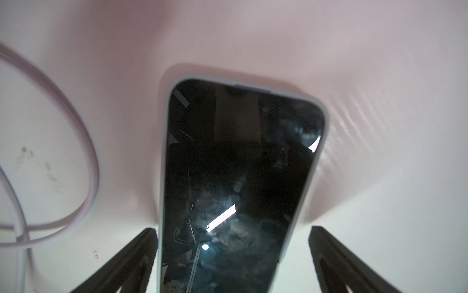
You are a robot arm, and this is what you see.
- left-right and up-down from the gripper axis to the phone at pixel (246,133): 0.006 m to the right and 0.057 m up
- end effector to the phone axial: 0.010 m
